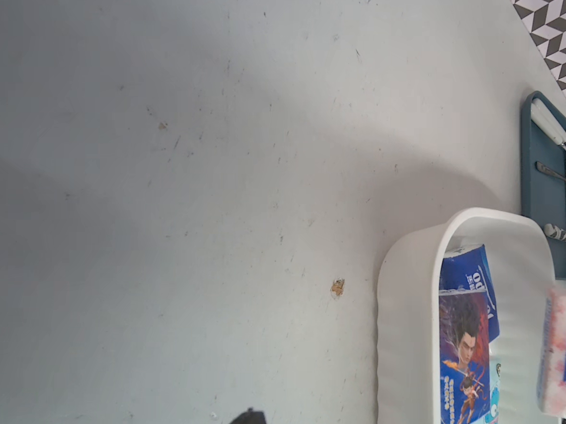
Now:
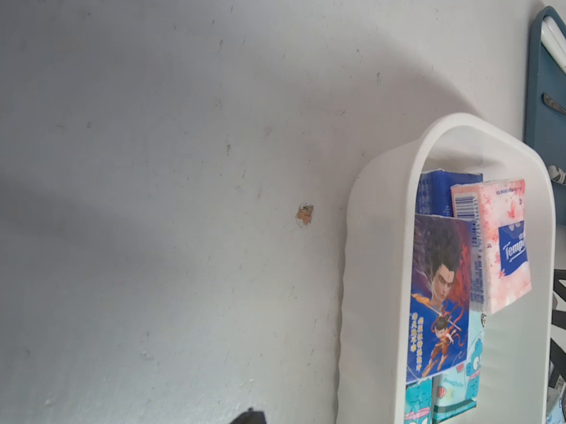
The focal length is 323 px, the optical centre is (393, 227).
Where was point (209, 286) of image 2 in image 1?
[263, 354]
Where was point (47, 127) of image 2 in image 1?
[162, 238]
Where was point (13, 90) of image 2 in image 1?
[143, 214]
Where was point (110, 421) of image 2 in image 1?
out of view
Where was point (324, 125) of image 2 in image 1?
[353, 212]
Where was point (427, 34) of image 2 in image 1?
[434, 126]
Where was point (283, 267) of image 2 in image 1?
[320, 334]
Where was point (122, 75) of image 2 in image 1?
[211, 193]
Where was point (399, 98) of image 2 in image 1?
[412, 181]
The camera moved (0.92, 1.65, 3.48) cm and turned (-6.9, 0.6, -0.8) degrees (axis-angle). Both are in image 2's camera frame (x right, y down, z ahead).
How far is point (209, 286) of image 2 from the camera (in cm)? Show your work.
Match in image 1: (263, 354)
Lens distortion: small, but non-square pixels can throw off triangulation
Depth ≈ 13.8 cm
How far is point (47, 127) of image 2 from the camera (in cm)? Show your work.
Match in image 1: (162, 238)
Lens distortion: small
Corrected for the turn = (162, 238) rotated by (6.9, -0.6, 0.8) degrees = (156, 196)
Disparity in x = 156 − 47 = 109 px
Pixels from centre = 156 − 393 = -237 px
Depth = (focal length × move right − pixels from centre × move ahead) / disparity = (323 × 0.92 − (-237) × 3.48) / 109 = (297.16 − (-824.76)) / 109 = 1121.92 / 109 = 10.3 cm
